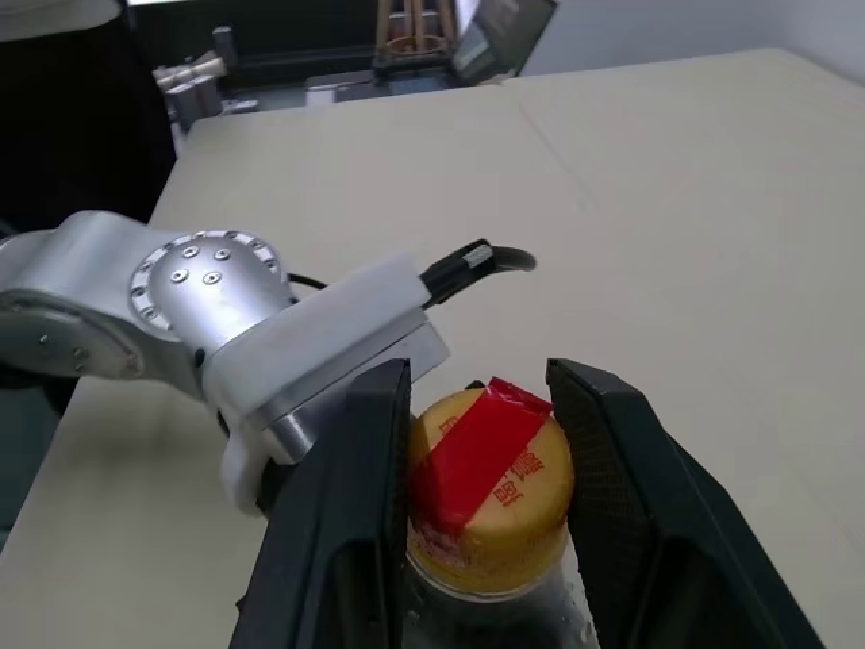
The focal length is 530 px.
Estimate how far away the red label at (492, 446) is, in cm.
8.7
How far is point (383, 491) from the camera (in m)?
0.063
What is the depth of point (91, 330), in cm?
19.5
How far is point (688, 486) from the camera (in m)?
0.065
